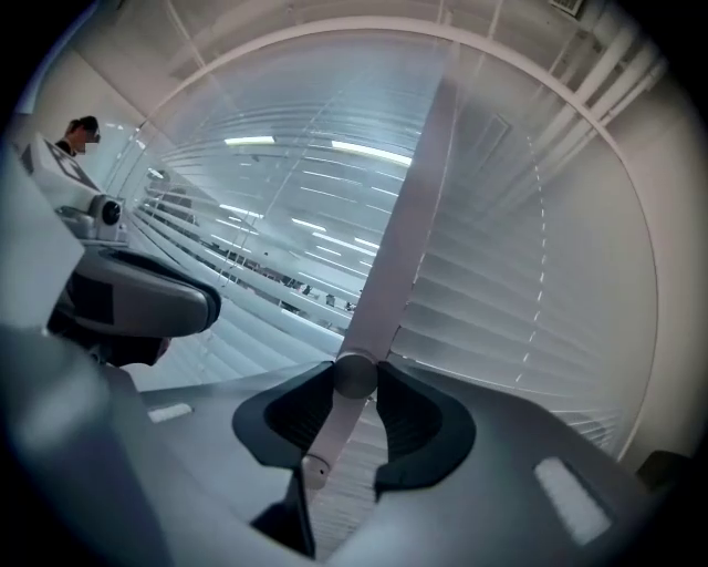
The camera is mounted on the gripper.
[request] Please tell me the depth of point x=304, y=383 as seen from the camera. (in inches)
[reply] Around 2.9 inches.
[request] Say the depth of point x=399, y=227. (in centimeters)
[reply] Around 11.9 centimeters.
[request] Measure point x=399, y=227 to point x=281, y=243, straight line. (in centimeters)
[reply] Around 12.5 centimeters.
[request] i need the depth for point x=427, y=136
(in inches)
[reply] Around 4.9 inches.
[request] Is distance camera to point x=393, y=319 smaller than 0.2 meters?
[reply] Yes.
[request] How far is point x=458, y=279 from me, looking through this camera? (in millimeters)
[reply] Around 138 millimeters.
